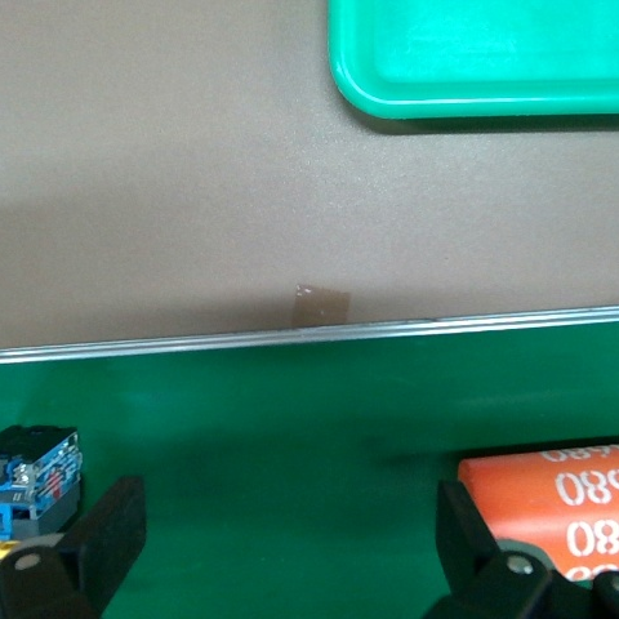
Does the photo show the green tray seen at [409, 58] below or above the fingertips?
above
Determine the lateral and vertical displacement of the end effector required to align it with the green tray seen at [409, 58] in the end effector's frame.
5.2 cm right, 17.5 cm up
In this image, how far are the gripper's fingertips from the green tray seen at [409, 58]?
21.0 cm
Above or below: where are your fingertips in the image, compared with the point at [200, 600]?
above
